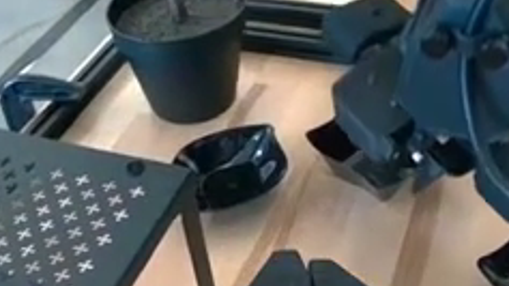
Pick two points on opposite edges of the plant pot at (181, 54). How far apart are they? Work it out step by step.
True size ≈ 10.1 cm
Edges: (117, 46), (239, 46)
Size in the image = 239 − 117 = 122 px
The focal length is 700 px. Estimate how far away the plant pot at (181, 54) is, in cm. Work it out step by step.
Depth = focal length × true size / size in the image = 700 × 10.1 / 122 = 58.0 cm
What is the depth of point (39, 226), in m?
0.330
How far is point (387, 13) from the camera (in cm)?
46.5
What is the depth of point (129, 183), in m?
0.345
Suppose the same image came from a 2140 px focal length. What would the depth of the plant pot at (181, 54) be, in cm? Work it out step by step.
Depth = focal length × true size / size in the image = 2140 × 10.1 / 122 = 177.2 cm
